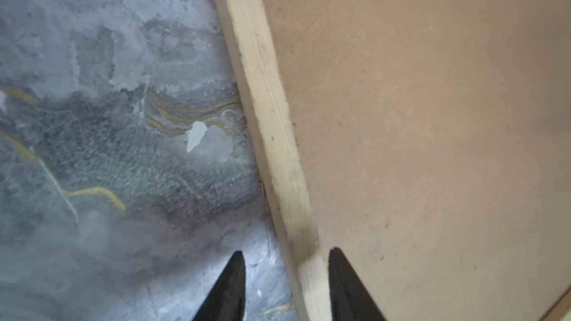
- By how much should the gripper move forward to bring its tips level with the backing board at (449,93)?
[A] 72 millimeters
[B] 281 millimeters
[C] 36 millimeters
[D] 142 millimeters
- [A] 72 millimeters
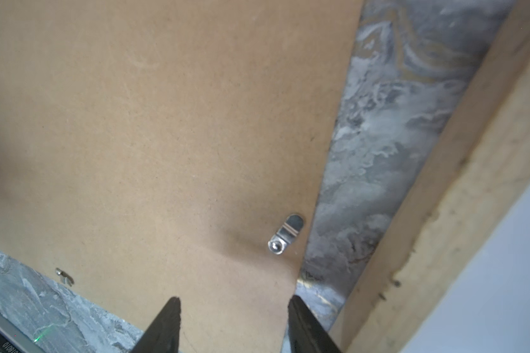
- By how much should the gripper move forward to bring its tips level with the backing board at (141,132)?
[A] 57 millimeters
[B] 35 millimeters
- [A] 57 millimeters
